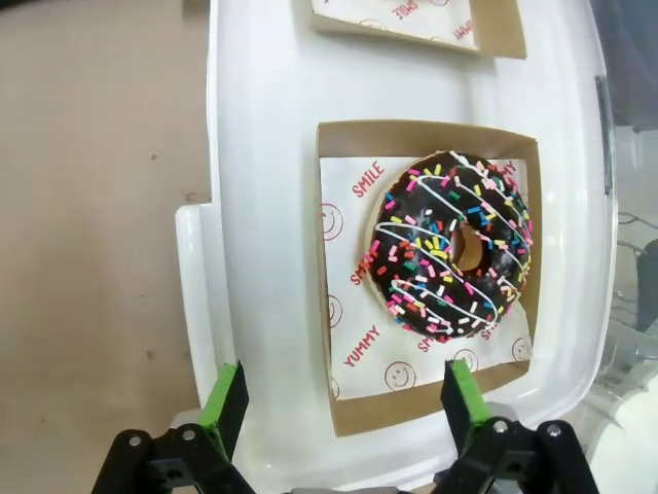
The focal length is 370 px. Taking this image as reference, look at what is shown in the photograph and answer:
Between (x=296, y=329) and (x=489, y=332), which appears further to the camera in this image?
(x=489, y=332)

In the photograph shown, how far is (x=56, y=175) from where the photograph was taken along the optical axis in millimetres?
140

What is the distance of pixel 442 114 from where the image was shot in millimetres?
193

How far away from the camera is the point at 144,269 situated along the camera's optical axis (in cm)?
16.1

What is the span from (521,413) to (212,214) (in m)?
0.25

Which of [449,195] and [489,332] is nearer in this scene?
[449,195]

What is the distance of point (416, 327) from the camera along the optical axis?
0.559ft

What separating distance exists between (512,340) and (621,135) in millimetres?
181

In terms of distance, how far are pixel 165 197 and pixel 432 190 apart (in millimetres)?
121

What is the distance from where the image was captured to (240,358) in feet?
0.57

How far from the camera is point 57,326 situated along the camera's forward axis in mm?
148

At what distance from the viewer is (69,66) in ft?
0.44

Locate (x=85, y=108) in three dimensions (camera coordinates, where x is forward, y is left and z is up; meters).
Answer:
(0.141, 0.117, 0.070)

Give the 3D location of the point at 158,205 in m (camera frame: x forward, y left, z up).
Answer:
(0.159, 0.080, 0.023)

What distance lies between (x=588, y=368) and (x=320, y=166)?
27.7cm

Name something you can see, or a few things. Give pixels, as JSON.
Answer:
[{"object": "donut", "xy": [452, 245]}]

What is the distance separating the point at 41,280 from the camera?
0.470ft

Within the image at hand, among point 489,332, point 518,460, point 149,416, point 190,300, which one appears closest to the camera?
point 518,460
